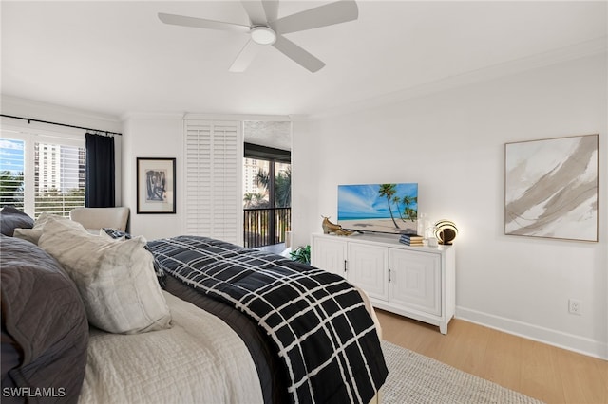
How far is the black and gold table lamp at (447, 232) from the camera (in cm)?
290.2
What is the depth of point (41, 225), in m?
1.307
